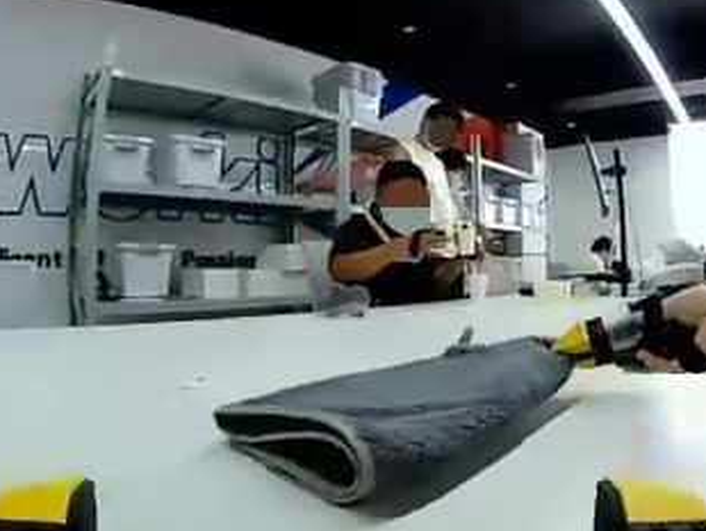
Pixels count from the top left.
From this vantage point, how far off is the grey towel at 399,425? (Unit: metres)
0.297 metres
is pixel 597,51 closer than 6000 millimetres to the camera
yes
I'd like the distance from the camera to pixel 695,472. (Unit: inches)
9.9 inches
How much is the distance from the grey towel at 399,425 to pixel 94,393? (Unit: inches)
15.0 inches
